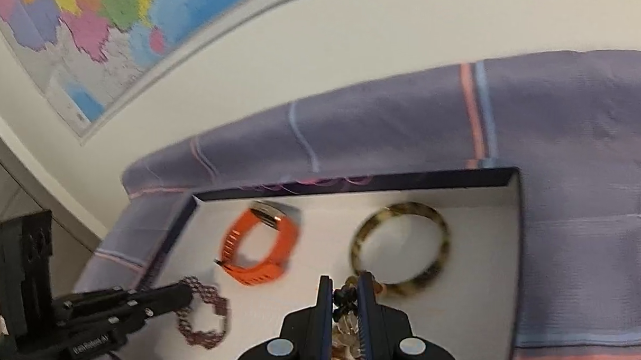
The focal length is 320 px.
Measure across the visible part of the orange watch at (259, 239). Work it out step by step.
True size ≈ 6.1 cm
Opposite edges: (243, 283), (273, 206)
Size in pixels = √((273 − 243)² + (283 − 206)²) = 83 px
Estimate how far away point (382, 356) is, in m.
0.075
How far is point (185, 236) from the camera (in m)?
0.299
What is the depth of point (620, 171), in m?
0.141
